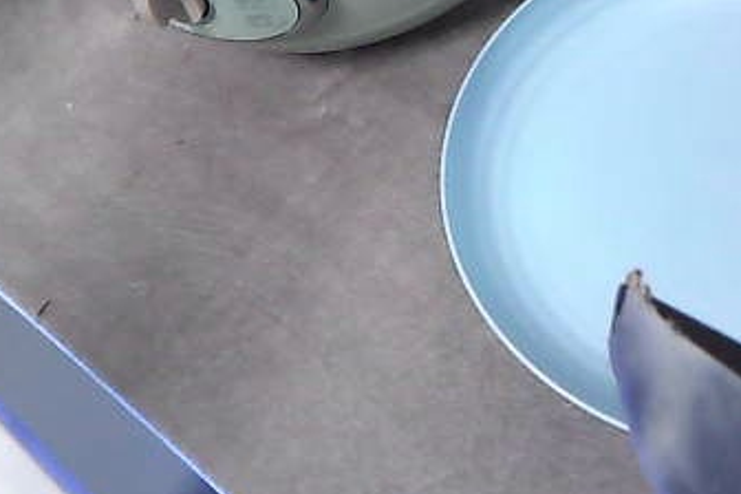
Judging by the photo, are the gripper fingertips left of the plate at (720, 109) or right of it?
left

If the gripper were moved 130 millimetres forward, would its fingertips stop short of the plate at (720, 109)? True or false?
true

